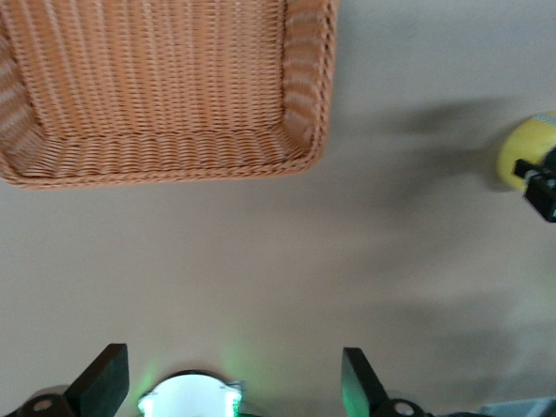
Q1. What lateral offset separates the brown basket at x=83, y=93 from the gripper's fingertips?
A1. left by 7.0 in

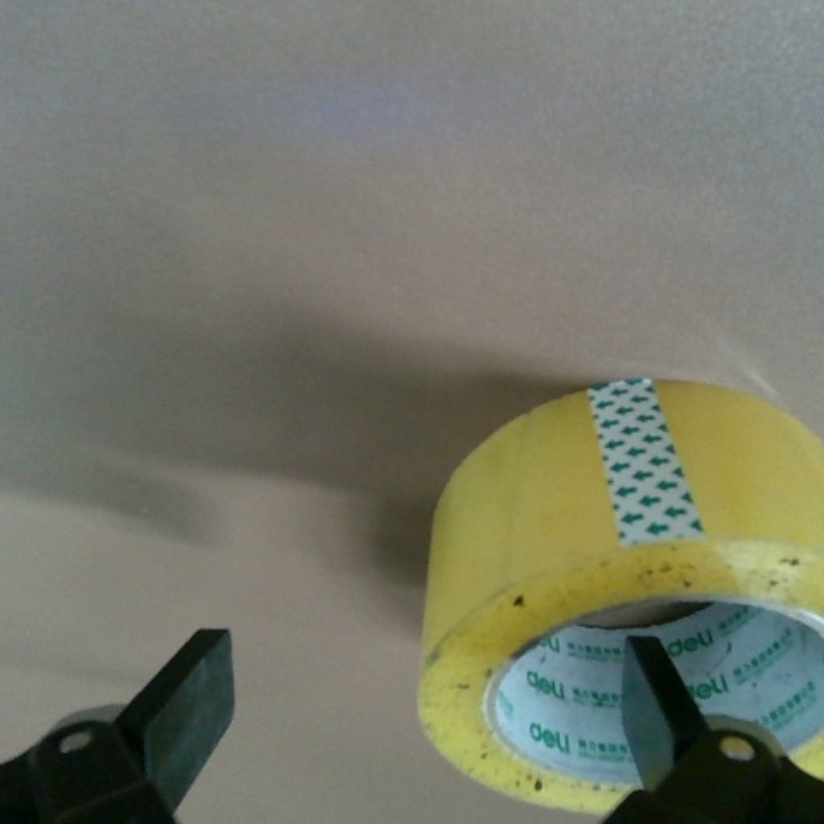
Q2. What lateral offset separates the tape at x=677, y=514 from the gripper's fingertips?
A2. right by 1.9 in

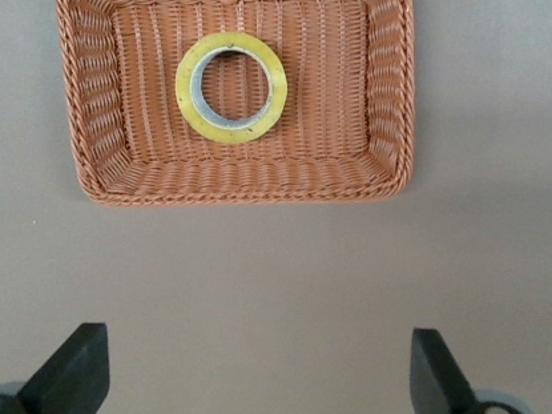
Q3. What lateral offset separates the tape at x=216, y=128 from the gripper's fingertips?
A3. left by 2.7 in

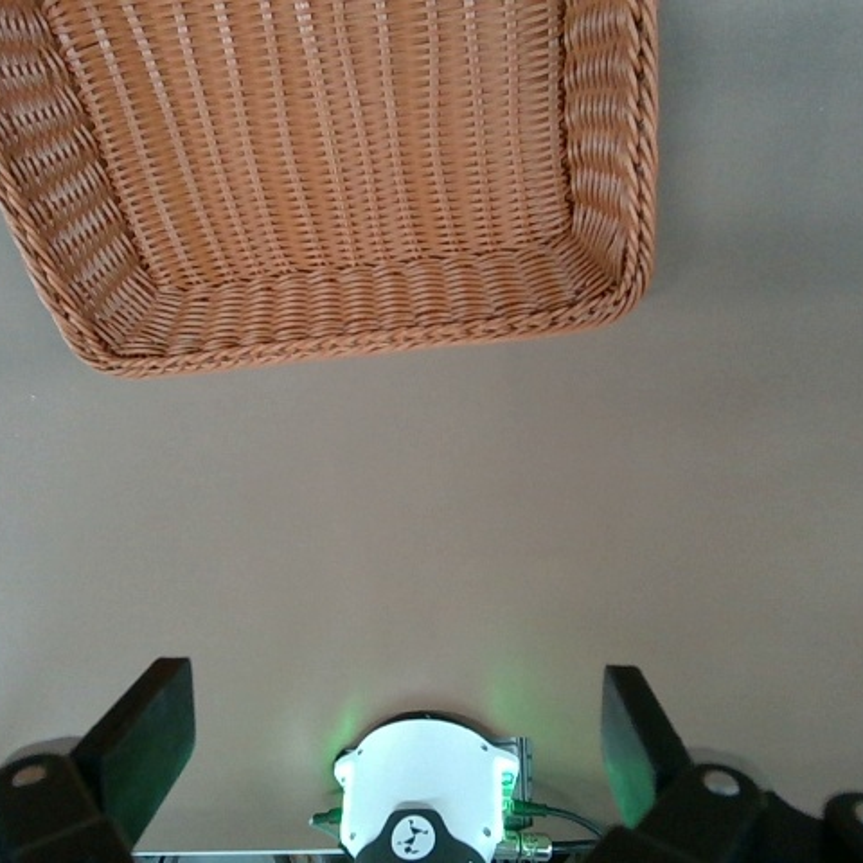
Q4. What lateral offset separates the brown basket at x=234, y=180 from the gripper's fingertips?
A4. left by 4.5 in

